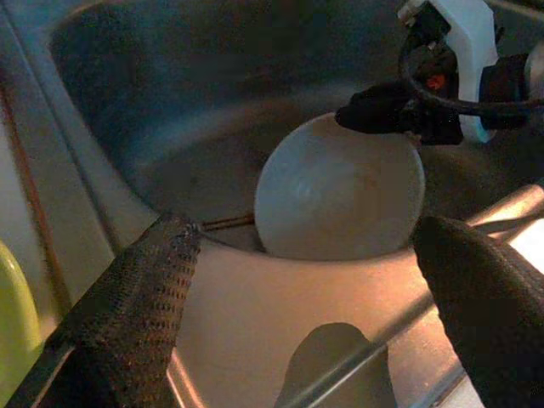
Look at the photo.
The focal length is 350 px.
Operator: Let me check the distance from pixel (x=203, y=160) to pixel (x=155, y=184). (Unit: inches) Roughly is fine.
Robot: 3
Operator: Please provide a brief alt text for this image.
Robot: Robotic arm and white dish in sink
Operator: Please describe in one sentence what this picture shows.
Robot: A robotic arm reaches into a metal sink toward a round white dish, while two dark, textured gripper fingers appear in the foreground.
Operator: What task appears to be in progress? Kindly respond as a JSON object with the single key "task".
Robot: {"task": "handling a dish in a sink"}
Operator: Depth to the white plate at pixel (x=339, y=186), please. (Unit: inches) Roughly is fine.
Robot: 13
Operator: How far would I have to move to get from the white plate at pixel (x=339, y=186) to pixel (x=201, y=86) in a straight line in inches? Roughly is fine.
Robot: 9
